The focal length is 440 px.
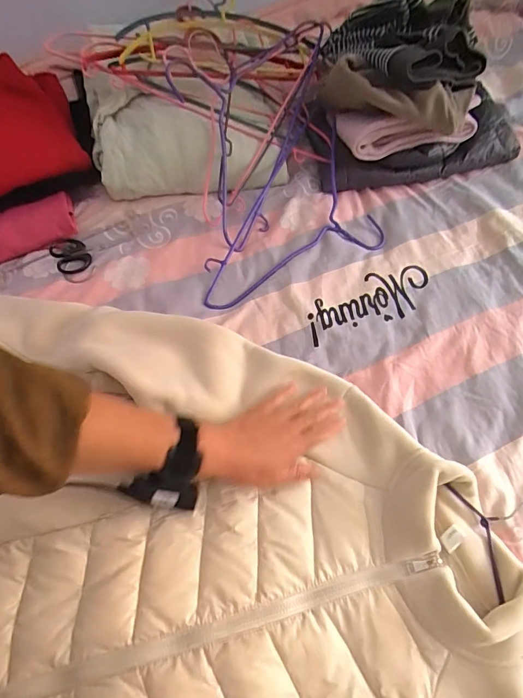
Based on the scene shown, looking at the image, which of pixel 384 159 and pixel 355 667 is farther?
pixel 384 159

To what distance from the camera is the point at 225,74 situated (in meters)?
0.67

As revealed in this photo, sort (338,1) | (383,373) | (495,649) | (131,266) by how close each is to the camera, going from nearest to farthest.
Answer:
(495,649) → (383,373) → (131,266) → (338,1)

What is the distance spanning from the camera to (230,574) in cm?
44.9

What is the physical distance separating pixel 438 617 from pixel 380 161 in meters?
0.63

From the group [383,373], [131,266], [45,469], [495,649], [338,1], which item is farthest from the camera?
[338,1]

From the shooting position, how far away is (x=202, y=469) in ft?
1.44

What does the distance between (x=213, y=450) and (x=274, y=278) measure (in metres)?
0.30

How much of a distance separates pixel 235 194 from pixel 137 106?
0.639 ft

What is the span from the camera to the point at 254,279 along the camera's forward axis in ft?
2.15

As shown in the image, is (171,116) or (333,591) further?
(171,116)

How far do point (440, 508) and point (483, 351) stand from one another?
8.81 inches

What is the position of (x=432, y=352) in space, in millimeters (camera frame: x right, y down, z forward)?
(231, 4, 588)

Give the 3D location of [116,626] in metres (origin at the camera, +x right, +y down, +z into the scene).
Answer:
(-0.141, 0.268, 0.422)

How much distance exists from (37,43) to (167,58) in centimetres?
19.7

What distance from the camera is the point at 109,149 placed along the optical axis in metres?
0.69

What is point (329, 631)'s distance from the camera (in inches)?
16.91

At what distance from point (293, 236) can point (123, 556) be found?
0.50m

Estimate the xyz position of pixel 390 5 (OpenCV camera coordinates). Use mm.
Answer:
(179, -476, 606)

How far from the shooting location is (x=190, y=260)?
671mm

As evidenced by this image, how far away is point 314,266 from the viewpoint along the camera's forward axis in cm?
65.8

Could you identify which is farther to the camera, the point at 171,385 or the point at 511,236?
the point at 511,236

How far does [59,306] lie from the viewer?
1.944 feet
